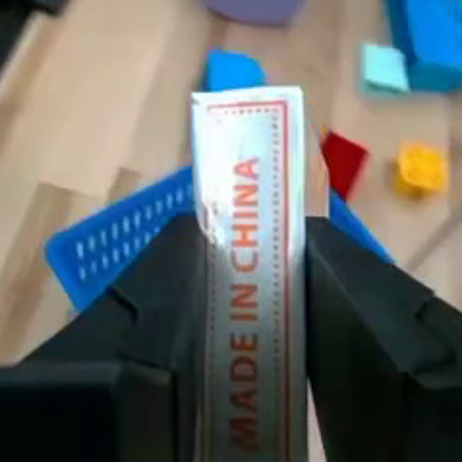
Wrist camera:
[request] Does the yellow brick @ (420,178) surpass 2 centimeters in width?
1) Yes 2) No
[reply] 1
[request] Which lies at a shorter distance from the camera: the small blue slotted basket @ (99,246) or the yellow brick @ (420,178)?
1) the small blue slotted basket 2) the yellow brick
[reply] 1
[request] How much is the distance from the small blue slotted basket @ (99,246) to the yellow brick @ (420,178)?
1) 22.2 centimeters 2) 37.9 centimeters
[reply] 1
